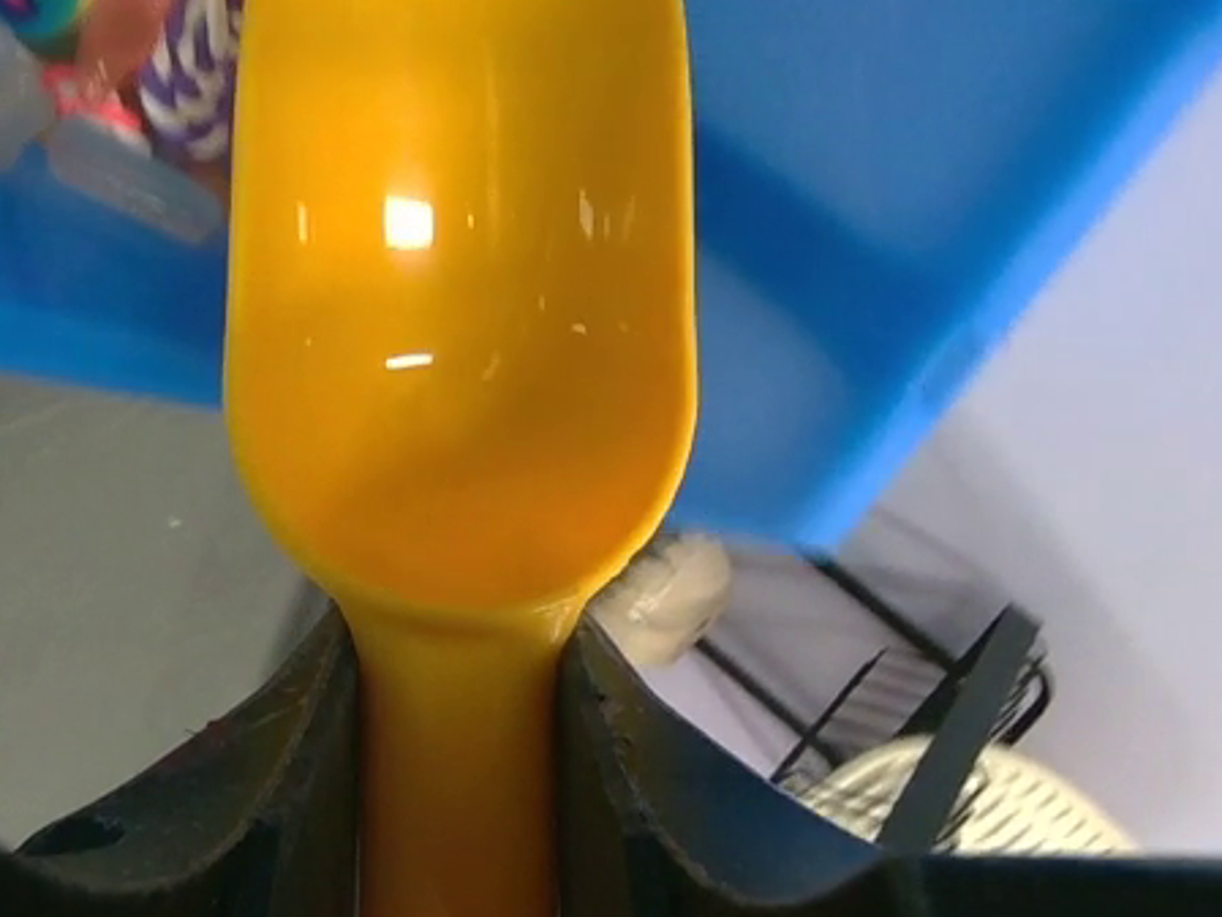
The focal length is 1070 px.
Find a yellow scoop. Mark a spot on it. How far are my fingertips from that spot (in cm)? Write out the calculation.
Where the fingertips would meet: pixel (463, 578), depth ~ 14.9 cm
Yellow scoop: pixel (466, 235), depth ~ 12.3 cm
Ahead = object depth - fingertip depth = 12.3 - 14.9 = -2.6 cm
Right of the fingertips ~ 0.1 cm
Down from the fingertips ~ -4.3 cm
Total distance = sqrt(ahead**2 + right**2 + down**2) = sqrt((-2.6)**2 + 0.1**2 + (-4.3)**2) = 5.0 cm
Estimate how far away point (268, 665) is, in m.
0.102
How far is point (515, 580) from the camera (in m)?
0.109
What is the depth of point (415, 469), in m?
0.115
